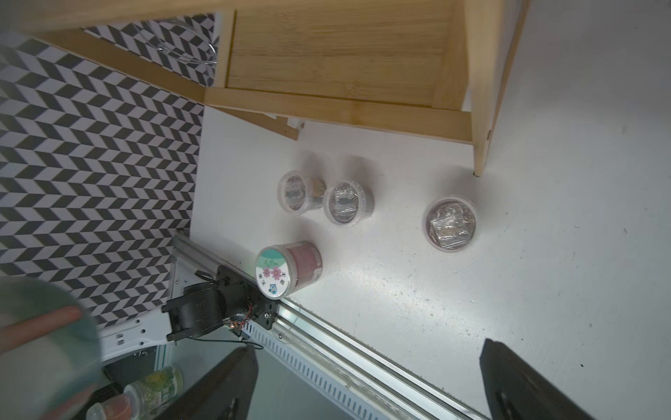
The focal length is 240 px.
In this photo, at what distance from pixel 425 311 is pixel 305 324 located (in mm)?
233

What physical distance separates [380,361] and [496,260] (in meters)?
0.238

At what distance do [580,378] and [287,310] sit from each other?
453 millimetres

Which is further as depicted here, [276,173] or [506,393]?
[276,173]

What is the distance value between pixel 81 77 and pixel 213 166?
0.237m

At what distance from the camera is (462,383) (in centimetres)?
34.1

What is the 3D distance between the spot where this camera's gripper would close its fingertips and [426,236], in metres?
0.217

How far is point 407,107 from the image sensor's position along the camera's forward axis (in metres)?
0.190

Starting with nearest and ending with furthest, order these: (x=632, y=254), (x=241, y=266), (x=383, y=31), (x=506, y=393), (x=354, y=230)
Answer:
(x=506, y=393)
(x=383, y=31)
(x=632, y=254)
(x=354, y=230)
(x=241, y=266)

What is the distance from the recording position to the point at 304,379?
1.513 ft

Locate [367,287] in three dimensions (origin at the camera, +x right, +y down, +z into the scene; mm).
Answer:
(23, 107, 401)

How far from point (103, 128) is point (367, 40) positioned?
0.564m

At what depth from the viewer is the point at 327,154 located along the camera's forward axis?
42.6cm

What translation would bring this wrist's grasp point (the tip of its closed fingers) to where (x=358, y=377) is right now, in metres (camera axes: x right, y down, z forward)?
(0.005, 0.205, 0.315)

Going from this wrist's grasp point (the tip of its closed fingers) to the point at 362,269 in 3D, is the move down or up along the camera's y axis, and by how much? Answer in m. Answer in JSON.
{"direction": "down", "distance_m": 0.028}

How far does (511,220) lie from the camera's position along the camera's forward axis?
308 mm

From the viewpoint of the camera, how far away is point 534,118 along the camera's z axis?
294 millimetres

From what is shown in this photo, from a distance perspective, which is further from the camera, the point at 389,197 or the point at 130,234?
the point at 130,234

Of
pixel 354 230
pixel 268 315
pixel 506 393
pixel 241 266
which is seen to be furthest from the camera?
pixel 241 266

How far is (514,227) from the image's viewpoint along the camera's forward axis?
30.6 cm

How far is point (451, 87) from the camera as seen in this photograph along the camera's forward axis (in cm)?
17.8

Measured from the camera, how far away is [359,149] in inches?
15.70

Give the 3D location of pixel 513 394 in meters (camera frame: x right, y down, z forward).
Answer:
(0.048, 0.049, 0.071)

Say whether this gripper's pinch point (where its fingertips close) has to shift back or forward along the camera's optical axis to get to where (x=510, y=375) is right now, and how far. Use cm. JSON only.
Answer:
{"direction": "back", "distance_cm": 2.3}

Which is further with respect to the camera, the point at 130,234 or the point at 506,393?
the point at 130,234

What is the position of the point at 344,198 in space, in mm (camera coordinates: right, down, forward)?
(-15, -30, 350)

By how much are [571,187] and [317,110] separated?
0.305 meters
